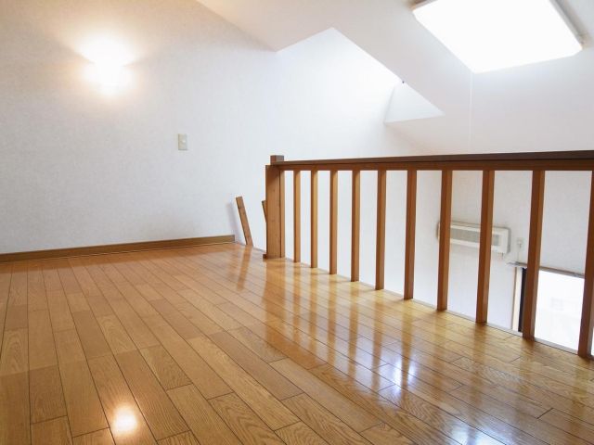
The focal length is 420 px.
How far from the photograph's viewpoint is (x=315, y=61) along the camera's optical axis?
4.36 m

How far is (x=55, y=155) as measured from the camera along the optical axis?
125 inches

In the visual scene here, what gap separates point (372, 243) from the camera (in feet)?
16.7

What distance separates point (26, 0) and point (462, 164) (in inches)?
123

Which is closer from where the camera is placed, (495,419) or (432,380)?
(495,419)

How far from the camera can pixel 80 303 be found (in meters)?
2.17

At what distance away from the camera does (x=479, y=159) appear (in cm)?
176

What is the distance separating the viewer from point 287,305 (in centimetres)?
212

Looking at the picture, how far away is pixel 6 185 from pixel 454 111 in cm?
394

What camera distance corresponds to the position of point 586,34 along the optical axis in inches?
110

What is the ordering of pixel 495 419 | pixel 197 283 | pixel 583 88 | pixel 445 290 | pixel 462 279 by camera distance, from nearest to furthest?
pixel 495 419
pixel 445 290
pixel 197 283
pixel 583 88
pixel 462 279

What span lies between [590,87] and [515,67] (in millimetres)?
566

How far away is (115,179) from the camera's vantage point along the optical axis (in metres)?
3.42

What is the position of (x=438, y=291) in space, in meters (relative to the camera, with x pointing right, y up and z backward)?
(0.68, -0.33, -2.04)

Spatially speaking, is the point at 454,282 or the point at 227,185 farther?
the point at 454,282

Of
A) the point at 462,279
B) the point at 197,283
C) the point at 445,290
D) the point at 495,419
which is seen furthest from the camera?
the point at 462,279

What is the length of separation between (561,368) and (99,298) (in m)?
2.11

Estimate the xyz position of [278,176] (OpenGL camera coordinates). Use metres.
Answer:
(-0.14, 0.35, -3.22)

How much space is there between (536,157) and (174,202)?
291cm

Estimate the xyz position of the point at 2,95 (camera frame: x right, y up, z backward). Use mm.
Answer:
(-2047, 880, -2947)

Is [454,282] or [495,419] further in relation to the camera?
[454,282]

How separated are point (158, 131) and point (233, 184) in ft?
2.72

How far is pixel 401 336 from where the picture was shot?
173 centimetres
